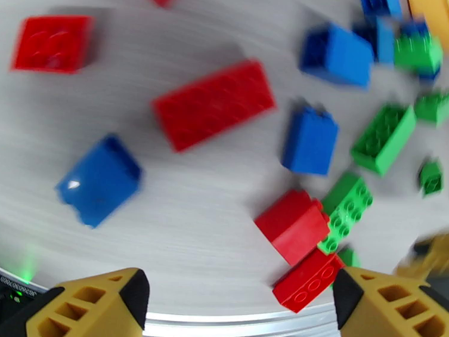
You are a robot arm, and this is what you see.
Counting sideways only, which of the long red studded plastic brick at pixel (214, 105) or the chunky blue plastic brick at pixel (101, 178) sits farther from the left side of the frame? the long red studded plastic brick
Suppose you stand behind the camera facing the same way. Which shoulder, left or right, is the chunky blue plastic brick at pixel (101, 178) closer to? left
